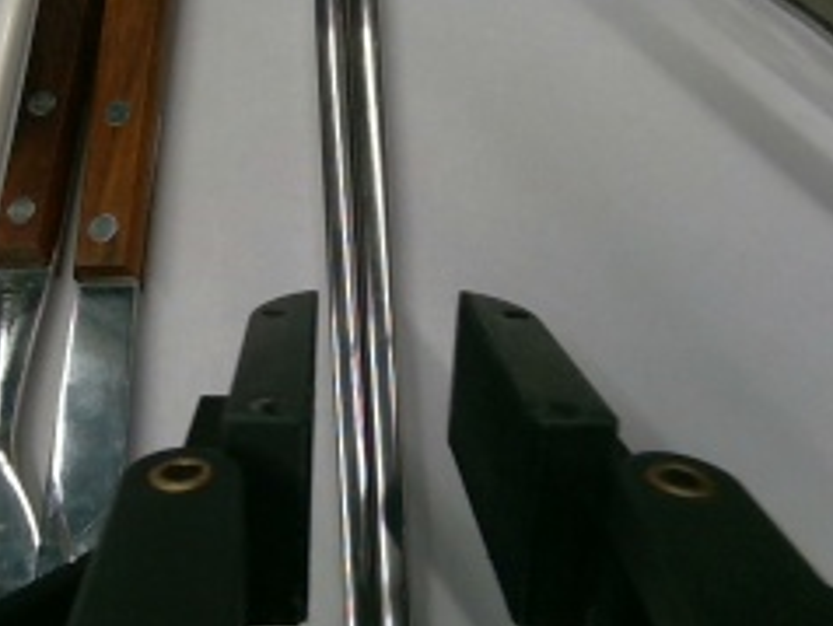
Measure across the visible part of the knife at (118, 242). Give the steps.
Physical span ≈ 1.3 cm
Opposite edges: (79, 238), (145, 246)
Span in the image = √((145 − 79)² + (246 − 238)²) = 66 px
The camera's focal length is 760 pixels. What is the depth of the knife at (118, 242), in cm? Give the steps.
Depth = focal length × physical span ÷ span in the image = 760 × 1.3 ÷ 66 = 15.0 cm
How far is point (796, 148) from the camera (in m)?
0.146
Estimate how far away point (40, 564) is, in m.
0.124
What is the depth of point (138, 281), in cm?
15.0
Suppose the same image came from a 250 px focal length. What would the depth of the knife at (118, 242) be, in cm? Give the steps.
Depth = focal length × physical span ÷ span in the image = 250 × 1.3 ÷ 66 = 4.9 cm
